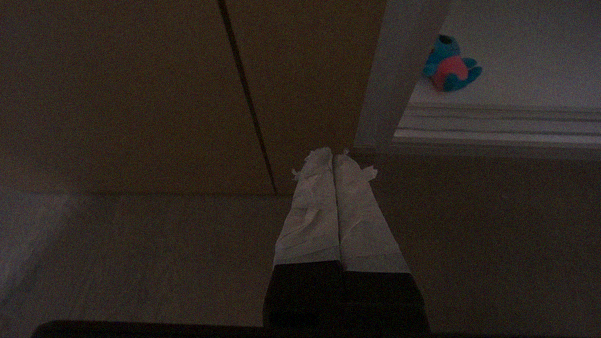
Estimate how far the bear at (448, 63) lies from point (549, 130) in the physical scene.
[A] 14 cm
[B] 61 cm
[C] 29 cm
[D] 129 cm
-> [C] 29 cm
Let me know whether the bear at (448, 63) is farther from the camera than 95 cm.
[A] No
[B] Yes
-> [A] No
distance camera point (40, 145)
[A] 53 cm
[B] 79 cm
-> [A] 53 cm
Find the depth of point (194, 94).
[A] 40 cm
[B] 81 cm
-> [A] 40 cm
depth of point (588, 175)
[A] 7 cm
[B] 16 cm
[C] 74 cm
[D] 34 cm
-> [C] 74 cm
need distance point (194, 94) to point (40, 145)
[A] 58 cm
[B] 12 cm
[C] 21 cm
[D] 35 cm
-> [D] 35 cm
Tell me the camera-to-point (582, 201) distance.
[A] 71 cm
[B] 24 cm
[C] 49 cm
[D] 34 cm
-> [A] 71 cm
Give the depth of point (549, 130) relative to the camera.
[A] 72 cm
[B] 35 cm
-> [A] 72 cm
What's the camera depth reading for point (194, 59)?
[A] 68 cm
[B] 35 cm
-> [B] 35 cm
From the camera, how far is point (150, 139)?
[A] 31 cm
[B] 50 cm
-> [B] 50 cm
